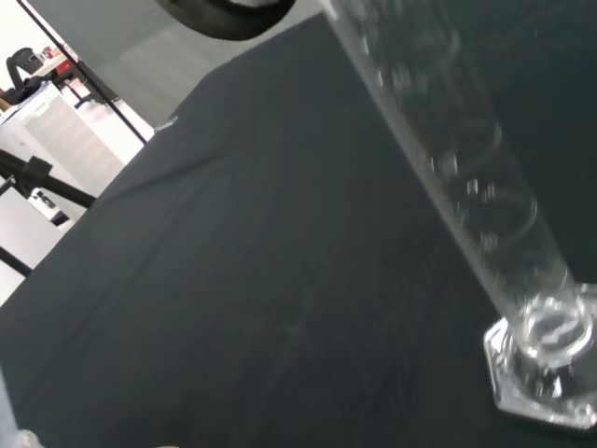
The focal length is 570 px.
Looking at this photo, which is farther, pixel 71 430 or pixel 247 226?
pixel 247 226

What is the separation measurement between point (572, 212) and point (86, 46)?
89.52 inches

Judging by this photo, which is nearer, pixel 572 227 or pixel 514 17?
pixel 572 227

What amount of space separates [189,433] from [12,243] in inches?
101.66

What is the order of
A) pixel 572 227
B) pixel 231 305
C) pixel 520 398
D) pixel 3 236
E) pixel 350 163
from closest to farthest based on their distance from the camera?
1. pixel 520 398
2. pixel 572 227
3. pixel 231 305
4. pixel 350 163
5. pixel 3 236

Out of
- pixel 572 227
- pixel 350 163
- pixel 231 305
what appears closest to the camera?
pixel 572 227

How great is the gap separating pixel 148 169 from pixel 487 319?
58.3 centimetres

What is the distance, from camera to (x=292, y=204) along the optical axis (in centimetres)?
43.7

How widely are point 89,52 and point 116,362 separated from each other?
2091 mm

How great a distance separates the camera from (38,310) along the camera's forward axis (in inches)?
23.31

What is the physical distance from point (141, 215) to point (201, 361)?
313mm

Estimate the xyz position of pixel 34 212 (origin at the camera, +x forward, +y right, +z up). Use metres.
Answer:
(2.799, -1.295, 0.061)

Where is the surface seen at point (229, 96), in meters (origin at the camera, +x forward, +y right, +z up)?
(0.780, -0.097, 0.176)

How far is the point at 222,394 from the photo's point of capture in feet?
1.042

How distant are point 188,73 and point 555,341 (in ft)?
6.849

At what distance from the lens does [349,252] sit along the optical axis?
0.347m

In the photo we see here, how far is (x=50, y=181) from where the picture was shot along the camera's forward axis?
78.8 centimetres

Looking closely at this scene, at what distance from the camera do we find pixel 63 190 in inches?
31.52

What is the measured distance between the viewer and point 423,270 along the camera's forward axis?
297 mm

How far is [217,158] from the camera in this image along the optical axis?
62.0cm

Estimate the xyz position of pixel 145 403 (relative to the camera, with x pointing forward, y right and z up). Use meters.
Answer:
(0.354, -0.096, -0.111)

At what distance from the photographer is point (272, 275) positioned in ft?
1.239

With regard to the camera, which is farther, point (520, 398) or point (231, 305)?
point (231, 305)
